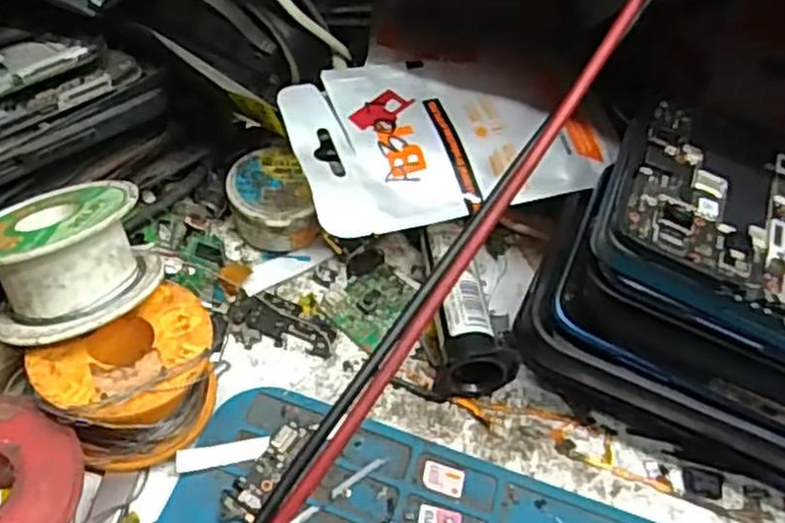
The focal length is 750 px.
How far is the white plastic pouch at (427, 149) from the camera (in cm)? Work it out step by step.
Opposite edges: (300, 164), (598, 106)
True size ≈ 11.4 cm
Size in the image = √((598 − 300)² + (164 − 106)²) = 304 px
Distance = focal length × true size ÷ size in the image = 750 × 11.4 ÷ 304 = 28.1 cm
